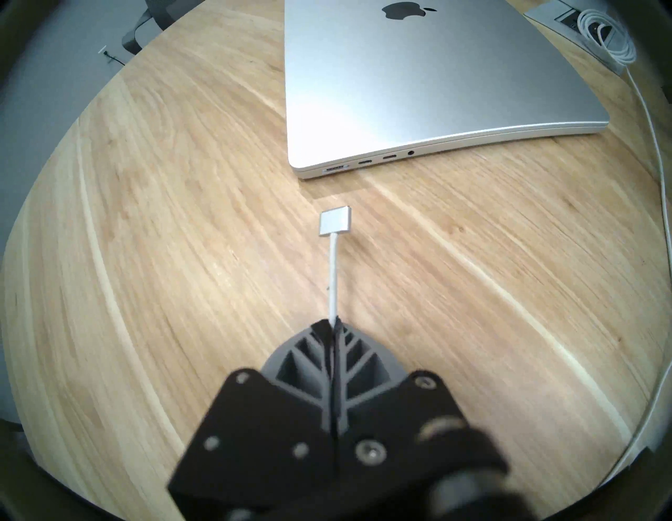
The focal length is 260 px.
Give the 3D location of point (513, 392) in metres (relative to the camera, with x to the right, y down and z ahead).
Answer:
(0.087, 0.065, 0.109)

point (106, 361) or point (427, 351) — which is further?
point (106, 361)

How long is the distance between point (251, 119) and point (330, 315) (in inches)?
6.81

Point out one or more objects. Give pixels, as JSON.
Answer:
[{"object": "thin white charging cable", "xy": [332, 280]}]

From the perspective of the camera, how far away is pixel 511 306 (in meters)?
0.121

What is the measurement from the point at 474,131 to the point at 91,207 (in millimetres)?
339

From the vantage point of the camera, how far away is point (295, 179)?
0.559 feet

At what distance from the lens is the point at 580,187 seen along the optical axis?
0.424 feet

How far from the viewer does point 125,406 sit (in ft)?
0.485

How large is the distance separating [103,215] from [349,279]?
0.242 meters

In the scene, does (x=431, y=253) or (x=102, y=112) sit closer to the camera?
(x=431, y=253)

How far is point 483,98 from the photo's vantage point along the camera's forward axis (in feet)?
0.466

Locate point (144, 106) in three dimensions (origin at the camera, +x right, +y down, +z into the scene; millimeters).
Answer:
(-219, -176, 250)

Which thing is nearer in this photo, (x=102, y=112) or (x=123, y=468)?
(x=123, y=468)

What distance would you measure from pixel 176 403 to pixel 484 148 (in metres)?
0.249

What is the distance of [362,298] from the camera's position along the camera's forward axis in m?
0.138

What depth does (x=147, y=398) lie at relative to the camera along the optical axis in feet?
0.480

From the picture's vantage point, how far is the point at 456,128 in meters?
0.139
